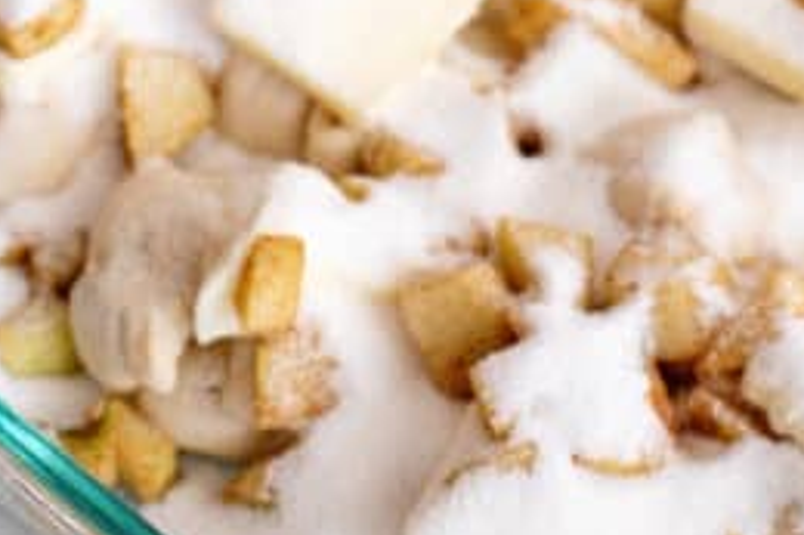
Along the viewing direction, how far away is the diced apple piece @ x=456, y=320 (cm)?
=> Somewhere near 65.8 centimetres.
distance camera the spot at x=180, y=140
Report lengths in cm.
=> 68.9 centimetres from the camera.
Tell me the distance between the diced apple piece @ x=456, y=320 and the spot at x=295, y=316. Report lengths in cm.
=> Looks like 2.4 centimetres.
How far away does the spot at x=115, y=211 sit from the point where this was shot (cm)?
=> Roughly 67.1 centimetres from the viewpoint.
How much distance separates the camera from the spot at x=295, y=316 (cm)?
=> Estimated at 65.5 centimetres.
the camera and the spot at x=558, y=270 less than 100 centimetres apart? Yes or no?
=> yes
